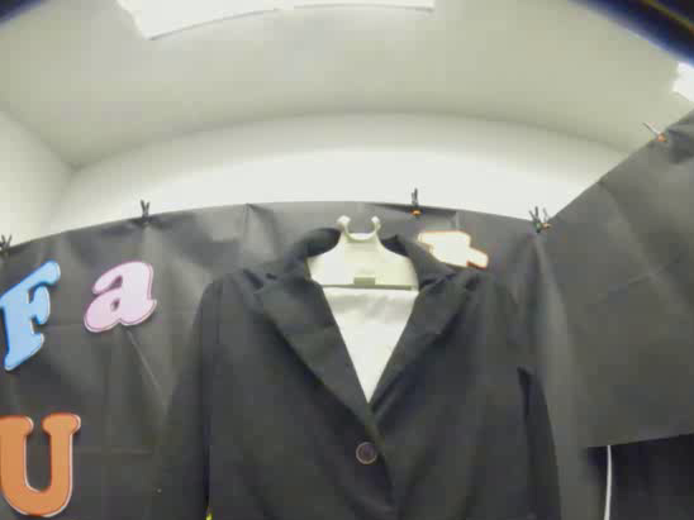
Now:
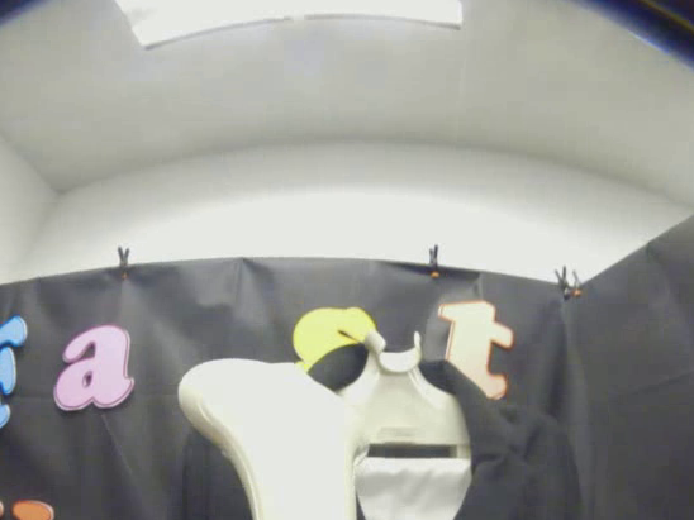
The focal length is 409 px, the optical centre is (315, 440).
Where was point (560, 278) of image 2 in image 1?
[533, 216]
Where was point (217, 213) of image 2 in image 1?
[224, 172]
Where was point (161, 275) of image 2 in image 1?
[178, 220]
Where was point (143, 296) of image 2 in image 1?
[163, 237]
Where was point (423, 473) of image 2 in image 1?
[381, 296]
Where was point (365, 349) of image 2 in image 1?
[338, 230]
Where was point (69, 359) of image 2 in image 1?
[98, 291]
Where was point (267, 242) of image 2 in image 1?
[270, 191]
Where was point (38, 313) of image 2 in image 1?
[69, 257]
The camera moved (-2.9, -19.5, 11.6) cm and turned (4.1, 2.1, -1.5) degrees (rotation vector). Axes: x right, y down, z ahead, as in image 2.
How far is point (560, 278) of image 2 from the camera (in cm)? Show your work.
In image 1: (533, 216)
Lens distortion: too large to triangulate
Depth by eye: about 93.9 cm
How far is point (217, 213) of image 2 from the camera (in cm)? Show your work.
In image 1: (224, 172)
Lens distortion: too large to triangulate
Depth by eye: about 99.2 cm
